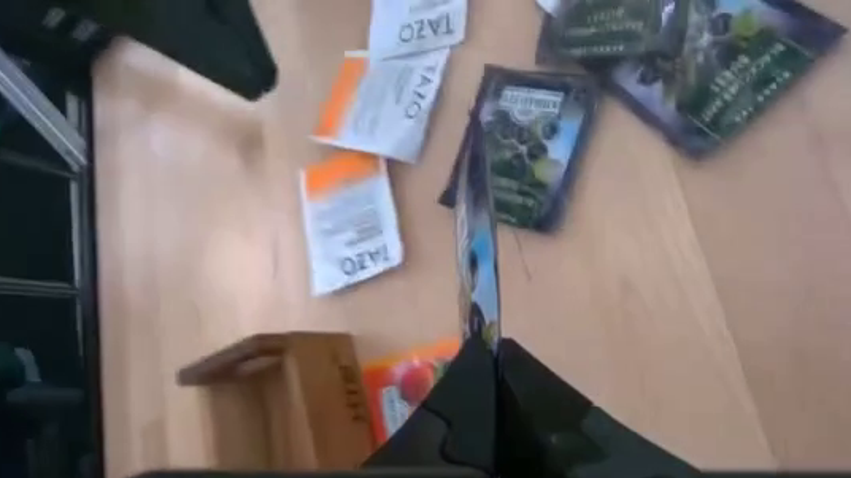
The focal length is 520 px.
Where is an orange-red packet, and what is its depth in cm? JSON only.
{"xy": [399, 375], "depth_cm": 27.2}
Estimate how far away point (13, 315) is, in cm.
197.3
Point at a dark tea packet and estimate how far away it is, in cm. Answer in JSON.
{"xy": [534, 110], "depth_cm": 24.7}
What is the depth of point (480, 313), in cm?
10.2
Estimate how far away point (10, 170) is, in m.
2.107
